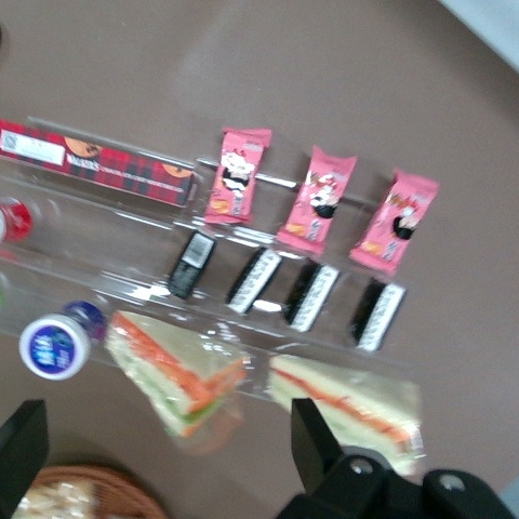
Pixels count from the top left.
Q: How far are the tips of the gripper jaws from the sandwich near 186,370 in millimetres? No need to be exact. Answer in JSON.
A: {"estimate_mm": 196}
